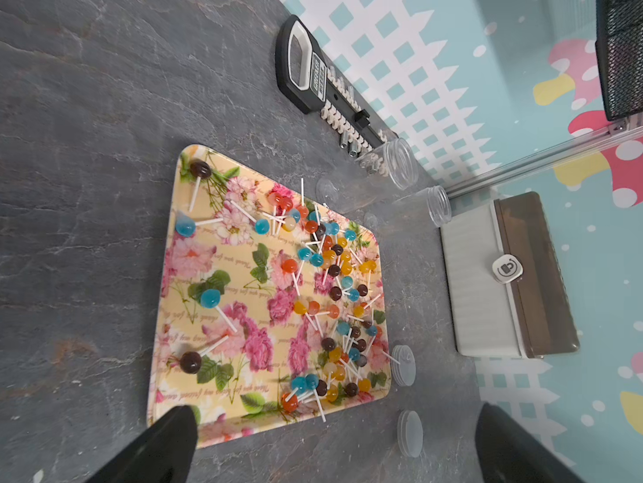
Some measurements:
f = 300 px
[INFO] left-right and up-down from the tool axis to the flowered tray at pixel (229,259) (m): left: 0.088 and down: 0.028
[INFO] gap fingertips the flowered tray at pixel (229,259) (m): 0.186
